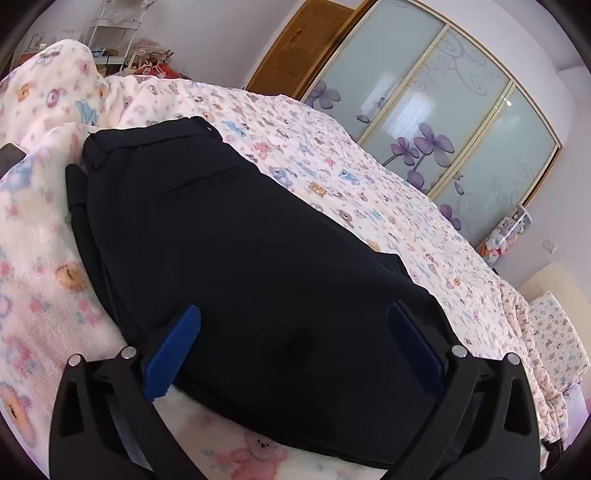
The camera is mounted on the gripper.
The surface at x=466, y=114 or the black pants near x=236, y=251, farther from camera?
surface at x=466, y=114
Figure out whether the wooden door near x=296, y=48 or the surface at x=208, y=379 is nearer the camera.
surface at x=208, y=379
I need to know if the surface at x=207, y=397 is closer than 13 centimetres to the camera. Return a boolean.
true
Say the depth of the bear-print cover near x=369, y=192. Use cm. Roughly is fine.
53
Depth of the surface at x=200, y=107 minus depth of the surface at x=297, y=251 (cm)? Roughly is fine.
14
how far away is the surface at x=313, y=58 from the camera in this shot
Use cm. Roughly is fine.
179
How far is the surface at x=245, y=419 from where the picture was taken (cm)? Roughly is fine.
9
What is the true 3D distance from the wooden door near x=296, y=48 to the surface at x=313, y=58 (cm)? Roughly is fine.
70
